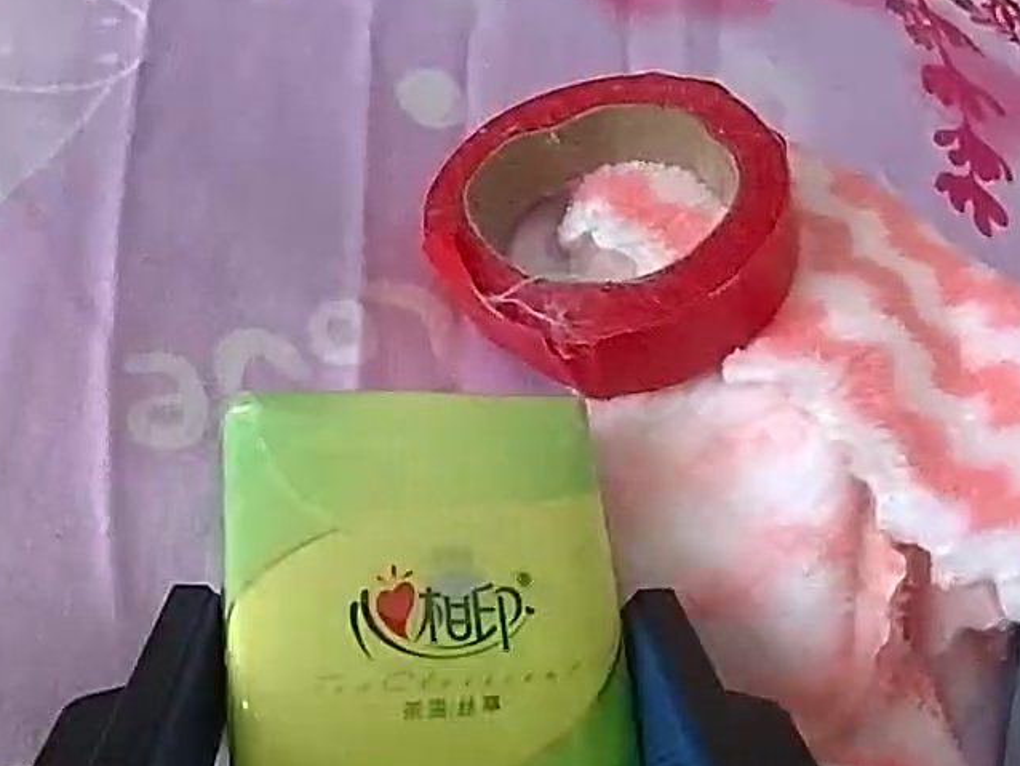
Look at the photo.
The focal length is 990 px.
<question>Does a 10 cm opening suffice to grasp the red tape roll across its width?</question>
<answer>Yep.</answer>
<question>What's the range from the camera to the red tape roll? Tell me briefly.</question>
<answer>About 12.8 cm from the camera.</answer>
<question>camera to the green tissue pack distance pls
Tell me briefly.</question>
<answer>The camera is 10.3 cm from the green tissue pack.</answer>
